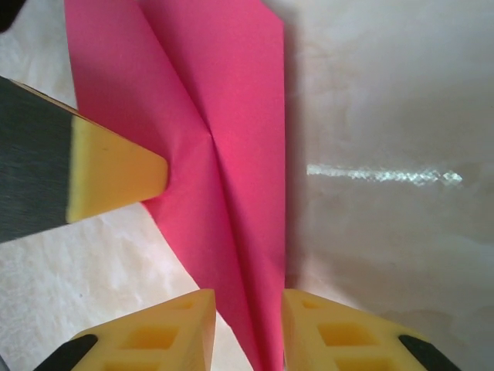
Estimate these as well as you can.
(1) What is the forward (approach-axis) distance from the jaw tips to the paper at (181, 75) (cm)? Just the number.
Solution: 6.1
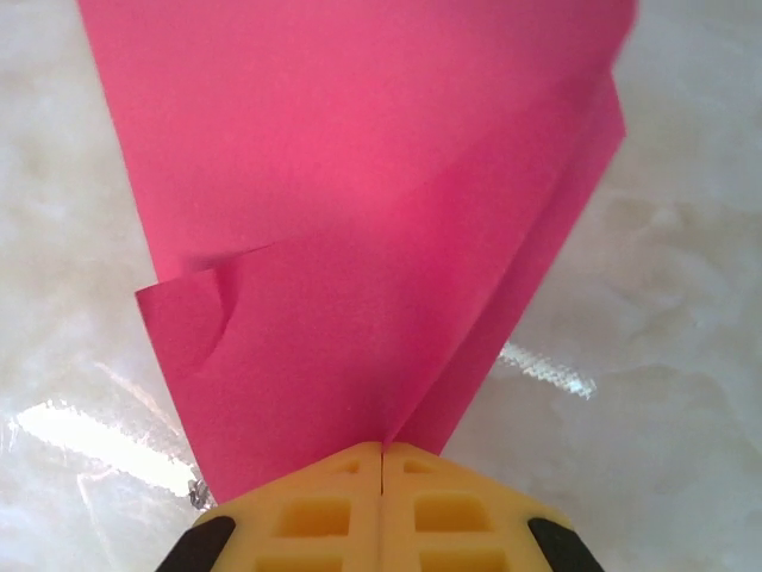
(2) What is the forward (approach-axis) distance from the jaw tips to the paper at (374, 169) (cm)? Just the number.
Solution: 2.5
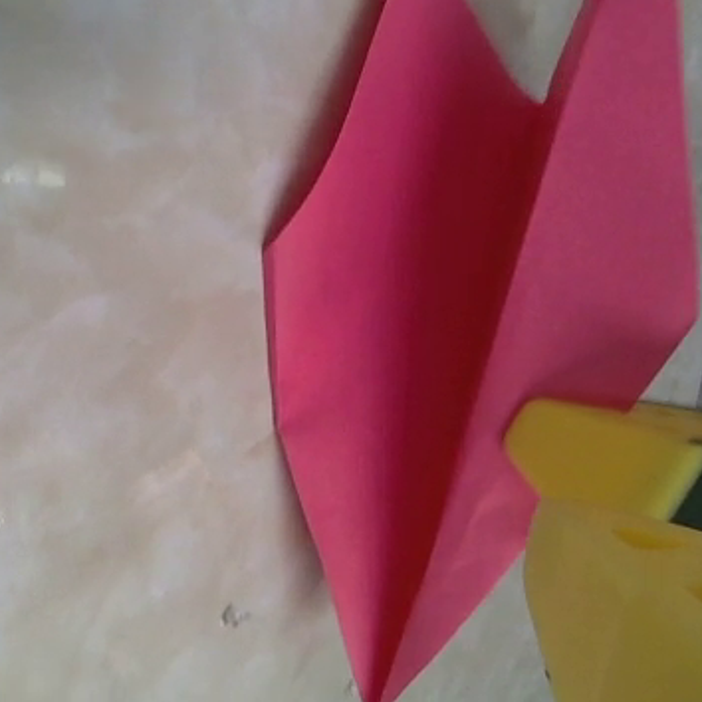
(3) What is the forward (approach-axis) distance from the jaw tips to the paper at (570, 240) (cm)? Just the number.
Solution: 8.1
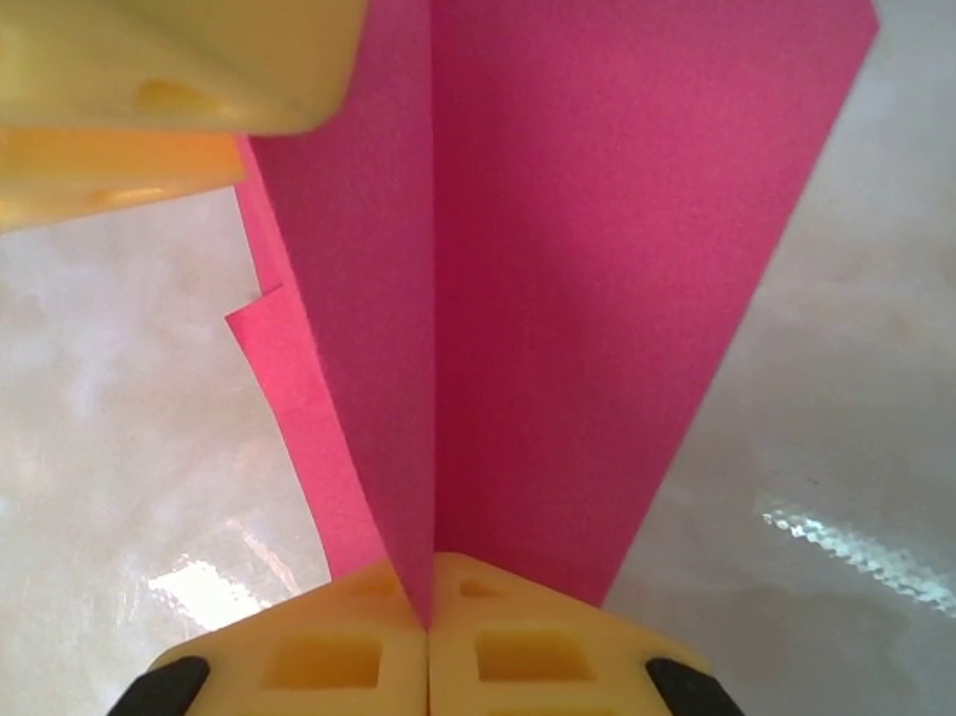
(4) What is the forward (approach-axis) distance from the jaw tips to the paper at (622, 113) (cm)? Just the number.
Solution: 3.0
